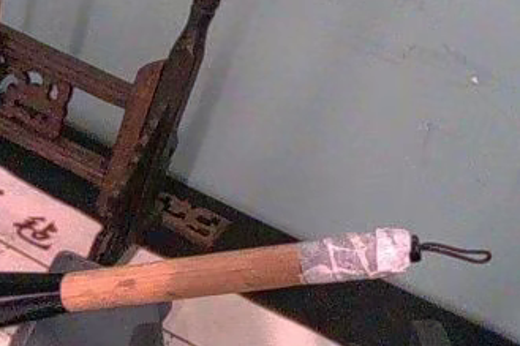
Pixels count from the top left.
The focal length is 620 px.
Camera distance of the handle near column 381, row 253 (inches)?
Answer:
7.2
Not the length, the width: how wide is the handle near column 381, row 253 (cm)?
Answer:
1.2
